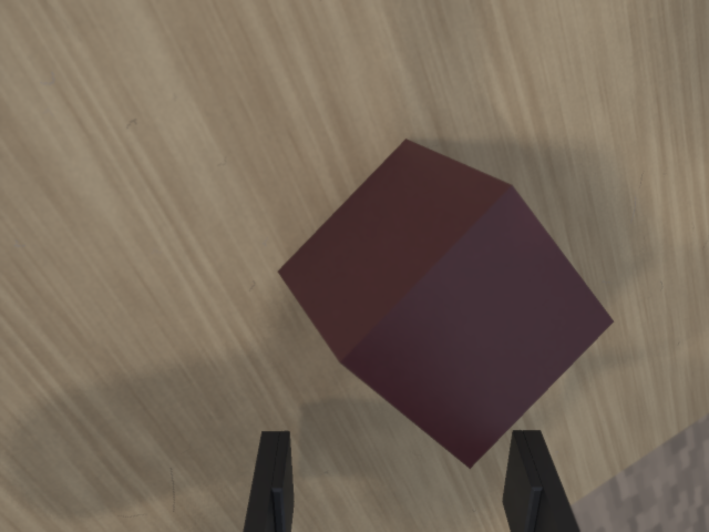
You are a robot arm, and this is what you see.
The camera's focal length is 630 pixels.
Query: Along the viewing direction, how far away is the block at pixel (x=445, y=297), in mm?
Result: 97 millimetres
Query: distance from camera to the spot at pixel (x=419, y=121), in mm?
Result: 126 millimetres
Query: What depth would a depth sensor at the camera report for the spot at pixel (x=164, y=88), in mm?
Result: 106 millimetres
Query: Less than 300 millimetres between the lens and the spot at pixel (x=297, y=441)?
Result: Yes
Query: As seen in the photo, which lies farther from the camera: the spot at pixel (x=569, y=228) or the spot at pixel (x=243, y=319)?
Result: The spot at pixel (x=569, y=228)
